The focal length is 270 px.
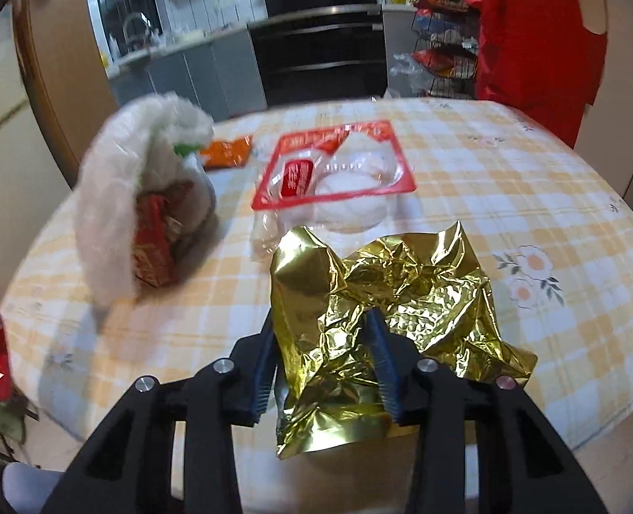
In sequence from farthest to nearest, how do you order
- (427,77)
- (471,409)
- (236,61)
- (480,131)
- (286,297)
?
(236,61), (427,77), (480,131), (286,297), (471,409)

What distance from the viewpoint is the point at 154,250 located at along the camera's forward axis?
187mm

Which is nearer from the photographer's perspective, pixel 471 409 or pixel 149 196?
pixel 471 409

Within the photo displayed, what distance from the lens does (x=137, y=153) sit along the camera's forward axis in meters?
0.16

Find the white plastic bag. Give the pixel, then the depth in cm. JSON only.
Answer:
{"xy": [119, 197], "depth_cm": 15.3}

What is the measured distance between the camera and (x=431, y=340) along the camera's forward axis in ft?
0.37

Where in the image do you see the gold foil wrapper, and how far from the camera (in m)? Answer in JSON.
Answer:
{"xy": [394, 284], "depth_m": 0.132}

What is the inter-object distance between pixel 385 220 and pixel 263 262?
11.1 cm

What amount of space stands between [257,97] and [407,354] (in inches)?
84.15

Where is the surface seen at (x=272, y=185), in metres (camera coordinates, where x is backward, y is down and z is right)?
(-0.218, -0.060, -0.037)

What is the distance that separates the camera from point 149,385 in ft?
0.21

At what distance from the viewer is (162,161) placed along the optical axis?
189mm

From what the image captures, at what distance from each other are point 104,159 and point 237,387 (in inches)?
7.92

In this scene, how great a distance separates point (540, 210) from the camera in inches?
8.10

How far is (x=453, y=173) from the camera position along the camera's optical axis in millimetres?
263

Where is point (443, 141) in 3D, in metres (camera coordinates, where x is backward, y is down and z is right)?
(-0.315, -0.159, 0.174)

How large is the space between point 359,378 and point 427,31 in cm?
140.3

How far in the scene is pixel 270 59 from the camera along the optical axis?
59.20 inches

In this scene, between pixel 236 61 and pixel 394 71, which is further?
pixel 236 61
